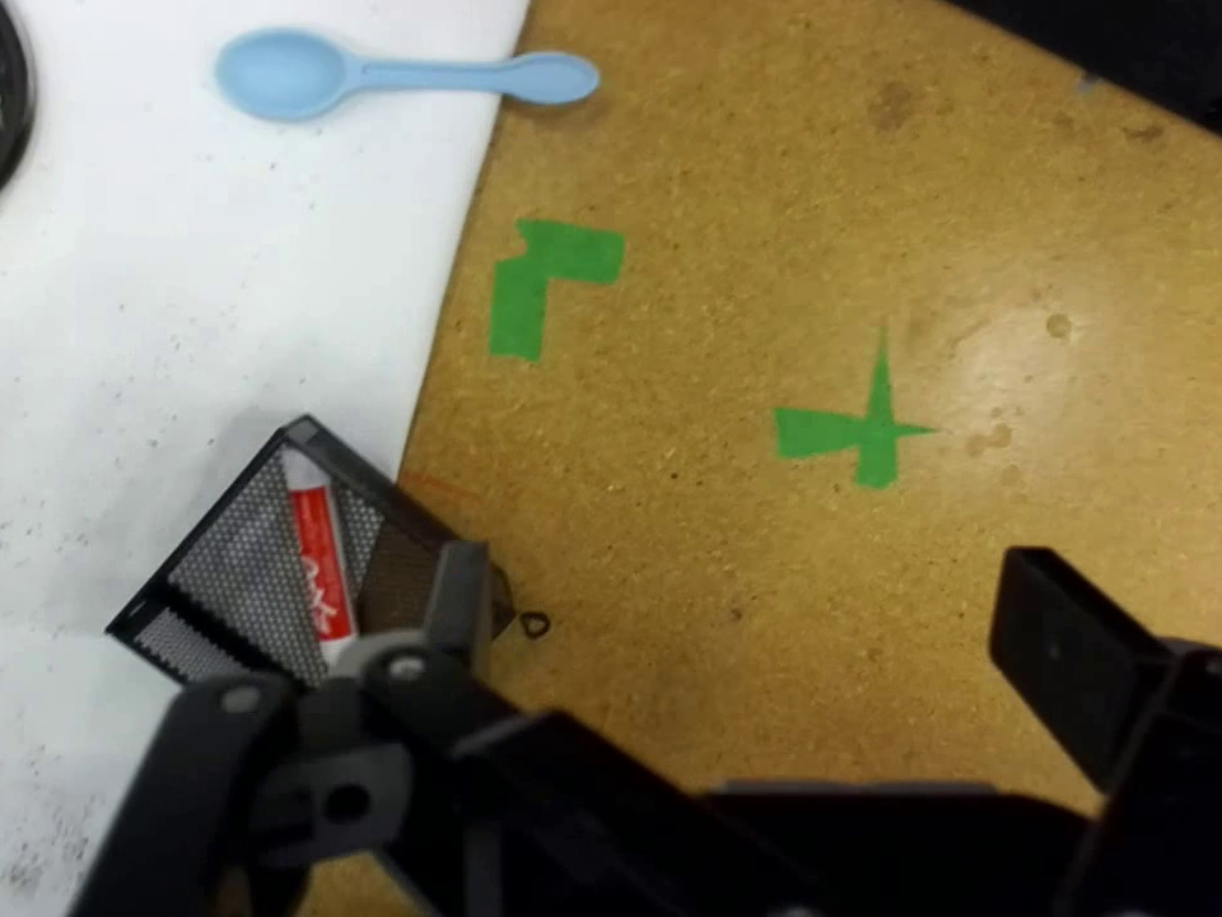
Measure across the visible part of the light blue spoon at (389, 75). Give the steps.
Real size ≈ 14.6 cm
Opposite edges: (217, 75), (598, 75)
Size in the image = 598 - 217 = 381 px
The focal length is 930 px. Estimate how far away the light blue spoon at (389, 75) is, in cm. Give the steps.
Depth = focal length · real size / size in the image = 930 · 14.6 / 381 = 35.6 cm
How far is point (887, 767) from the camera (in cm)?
44.7
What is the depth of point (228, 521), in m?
0.387
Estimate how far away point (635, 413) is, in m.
0.404
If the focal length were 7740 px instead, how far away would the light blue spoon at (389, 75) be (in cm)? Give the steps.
Depth = focal length · real size / size in the image = 7740 · 14.6 / 381 = 296.6 cm
